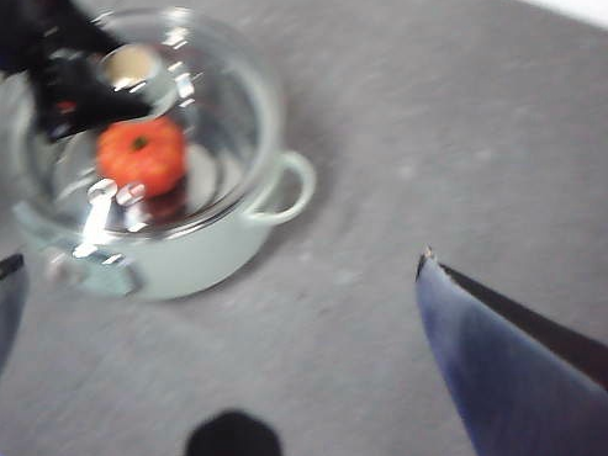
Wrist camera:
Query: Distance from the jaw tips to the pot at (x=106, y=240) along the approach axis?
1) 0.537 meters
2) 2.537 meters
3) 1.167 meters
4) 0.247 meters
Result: 4
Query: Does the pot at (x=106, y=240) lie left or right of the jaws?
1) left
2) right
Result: 1
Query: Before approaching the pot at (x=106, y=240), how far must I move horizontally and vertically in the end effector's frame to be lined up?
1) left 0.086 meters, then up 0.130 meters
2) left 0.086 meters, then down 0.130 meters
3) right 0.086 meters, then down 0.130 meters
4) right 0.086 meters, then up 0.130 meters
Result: 2
